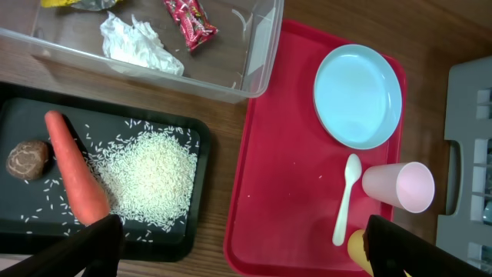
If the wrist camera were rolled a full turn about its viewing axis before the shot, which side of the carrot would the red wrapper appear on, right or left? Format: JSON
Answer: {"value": "right"}
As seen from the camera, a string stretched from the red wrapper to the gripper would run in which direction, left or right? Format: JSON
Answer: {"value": "right"}
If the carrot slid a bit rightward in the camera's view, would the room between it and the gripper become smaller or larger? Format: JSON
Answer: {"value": "smaller"}
